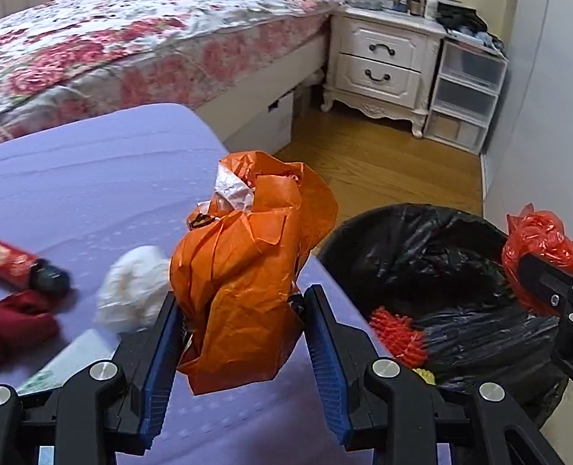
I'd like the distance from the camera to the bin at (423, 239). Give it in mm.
384
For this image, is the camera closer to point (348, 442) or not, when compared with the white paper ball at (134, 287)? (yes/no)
Yes.
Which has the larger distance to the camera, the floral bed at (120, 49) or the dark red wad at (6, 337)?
floral bed
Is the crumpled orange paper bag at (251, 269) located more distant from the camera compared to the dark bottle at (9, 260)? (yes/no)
No.
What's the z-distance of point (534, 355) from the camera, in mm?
292
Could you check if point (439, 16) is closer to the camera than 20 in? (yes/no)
No.
